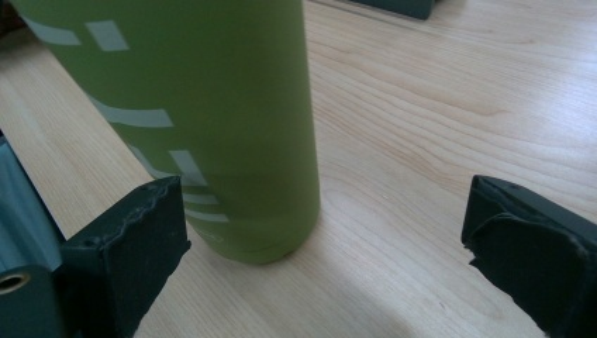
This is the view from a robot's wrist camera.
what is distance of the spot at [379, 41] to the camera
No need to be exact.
Around 29 cm.
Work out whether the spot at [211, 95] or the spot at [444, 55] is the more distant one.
The spot at [444, 55] is the more distant one.
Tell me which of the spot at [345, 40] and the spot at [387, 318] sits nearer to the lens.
The spot at [387, 318] is the nearer one.
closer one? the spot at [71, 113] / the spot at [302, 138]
The spot at [302, 138], I think.
